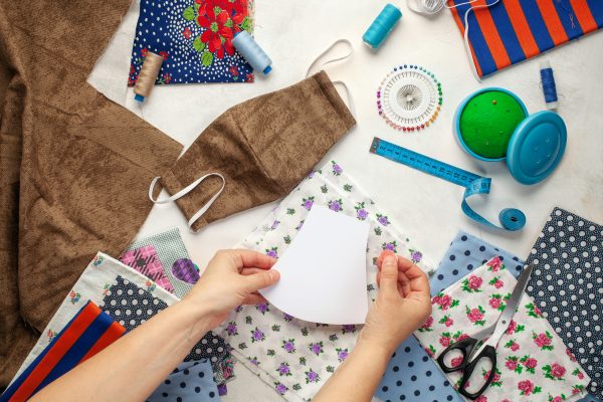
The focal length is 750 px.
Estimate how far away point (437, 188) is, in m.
0.804
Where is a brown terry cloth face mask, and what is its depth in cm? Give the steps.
Location: (257, 150)
Edge pixels: (157, 202), (340, 97)
Size in the image = √((340 − 157)² + (202 − 97)²) = 211 px
Actual size ≈ 22.2 cm
Distance = focal length × actual size ÷ size in the image = 750 × 22.2 ÷ 211 = 78.9 cm
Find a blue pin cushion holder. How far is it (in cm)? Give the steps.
Location: (526, 142)
Edge pixels: (455, 113), (562, 157)
Size in the image = √((562 − 455)² + (157 − 113)²) = 116 px
Actual size ≈ 11.8 cm
Distance = focal length × actual size ÷ size in the image = 750 × 11.8 ÷ 116 = 76.3 cm
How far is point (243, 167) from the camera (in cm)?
78.9
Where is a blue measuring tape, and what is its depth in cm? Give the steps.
Location: (453, 177)
Edge pixels: (375, 137), (524, 223)
Size in the image = √((524 − 375)² + (223 − 137)²) = 172 px
Actual size ≈ 18.4 cm
Distance = focal length × actual size ÷ size in the image = 750 × 18.4 ÷ 172 = 80.2 cm
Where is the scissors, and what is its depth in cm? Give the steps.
Location: (484, 342)
Edge pixels: (458, 391), (533, 265)
Size in the image = √((533 − 458)² + (391 − 265)²) = 147 px
Actual size ≈ 14.9 cm
Distance = focal length × actual size ÷ size in the image = 750 × 14.9 ÷ 147 = 76.0 cm
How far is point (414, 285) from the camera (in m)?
0.745
